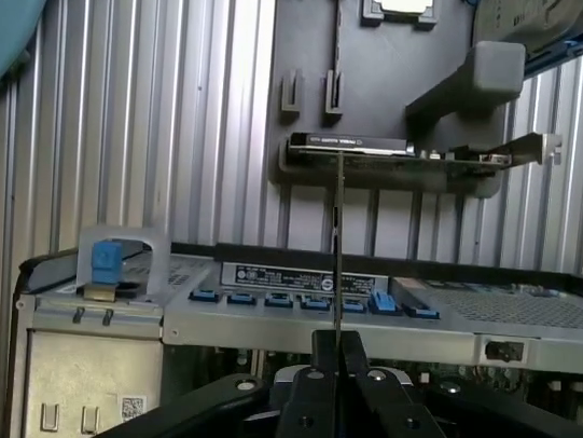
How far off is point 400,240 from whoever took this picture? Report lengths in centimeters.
About 38.3 cm.
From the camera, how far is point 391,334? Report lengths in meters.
Roughly 0.211 m from the viewpoint.
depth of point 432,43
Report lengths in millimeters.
367 mm, roughly.
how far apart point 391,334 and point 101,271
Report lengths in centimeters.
They're about 14.9 cm apart.
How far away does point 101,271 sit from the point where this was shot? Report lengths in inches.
It's 8.5 in away.
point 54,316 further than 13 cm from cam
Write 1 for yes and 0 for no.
1
